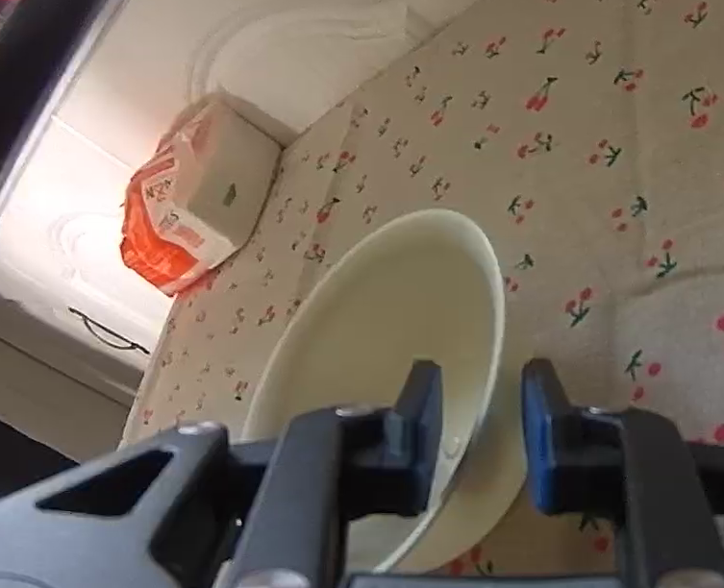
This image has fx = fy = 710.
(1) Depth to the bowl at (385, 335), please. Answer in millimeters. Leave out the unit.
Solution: 190
